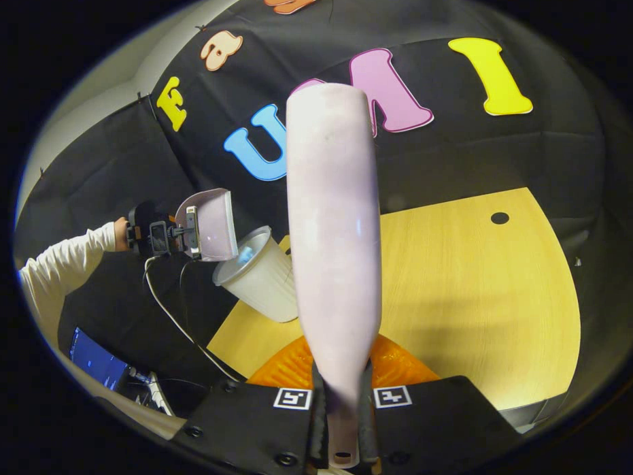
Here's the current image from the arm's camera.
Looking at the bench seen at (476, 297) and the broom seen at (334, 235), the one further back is the bench.
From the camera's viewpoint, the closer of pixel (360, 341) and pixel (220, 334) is pixel (360, 341).
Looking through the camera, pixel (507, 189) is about 46.5 cm away.
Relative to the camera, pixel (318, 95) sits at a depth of 7.6 cm.
